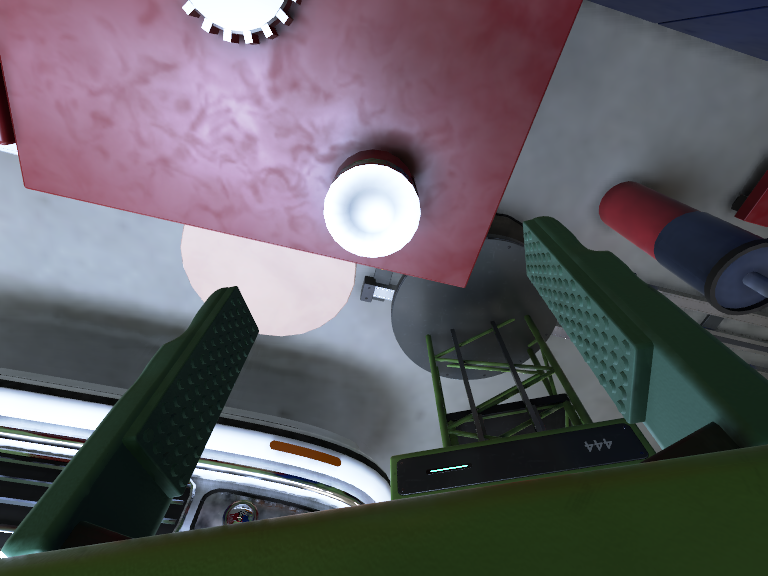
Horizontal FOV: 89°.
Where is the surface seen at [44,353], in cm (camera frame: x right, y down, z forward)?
(-132.9, 25.7, 154.3)

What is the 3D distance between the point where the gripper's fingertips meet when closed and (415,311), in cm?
100.5

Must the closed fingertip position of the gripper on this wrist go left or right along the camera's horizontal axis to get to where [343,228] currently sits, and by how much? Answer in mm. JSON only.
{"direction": "left", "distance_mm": 35}

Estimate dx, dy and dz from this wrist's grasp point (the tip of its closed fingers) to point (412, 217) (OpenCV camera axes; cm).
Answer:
(2.6, -5.9, 19.6)

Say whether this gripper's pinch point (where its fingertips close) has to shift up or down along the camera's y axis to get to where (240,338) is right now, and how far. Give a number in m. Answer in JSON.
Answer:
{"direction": "down", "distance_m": 0.021}

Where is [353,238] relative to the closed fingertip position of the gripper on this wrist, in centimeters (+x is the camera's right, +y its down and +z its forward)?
(-2.6, -4.1, 20.6)

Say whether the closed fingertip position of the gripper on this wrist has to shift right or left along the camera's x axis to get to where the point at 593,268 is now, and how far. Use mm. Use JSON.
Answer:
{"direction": "right", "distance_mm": 53}

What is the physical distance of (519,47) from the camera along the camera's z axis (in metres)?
0.336

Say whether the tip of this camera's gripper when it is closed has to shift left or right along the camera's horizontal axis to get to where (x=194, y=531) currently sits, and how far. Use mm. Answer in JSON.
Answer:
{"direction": "left", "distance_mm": 23}

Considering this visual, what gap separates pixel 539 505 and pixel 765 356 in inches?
84.60

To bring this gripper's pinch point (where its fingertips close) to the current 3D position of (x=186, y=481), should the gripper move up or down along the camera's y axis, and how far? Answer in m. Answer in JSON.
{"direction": "down", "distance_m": 0.051}

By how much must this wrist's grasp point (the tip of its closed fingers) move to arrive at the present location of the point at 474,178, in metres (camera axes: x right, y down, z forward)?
(0.091, -0.106, 0.245)

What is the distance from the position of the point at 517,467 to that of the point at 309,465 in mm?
761

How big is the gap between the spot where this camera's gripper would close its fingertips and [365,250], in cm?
21.4

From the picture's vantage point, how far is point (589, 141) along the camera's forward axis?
1163 mm

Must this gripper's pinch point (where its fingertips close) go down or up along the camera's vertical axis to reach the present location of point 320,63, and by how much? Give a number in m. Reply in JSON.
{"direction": "up", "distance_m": 0.192}

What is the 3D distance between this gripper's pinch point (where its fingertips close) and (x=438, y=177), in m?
0.272

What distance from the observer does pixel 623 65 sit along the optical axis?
3.502ft

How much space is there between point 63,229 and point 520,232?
1502mm

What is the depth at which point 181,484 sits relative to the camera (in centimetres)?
9.7
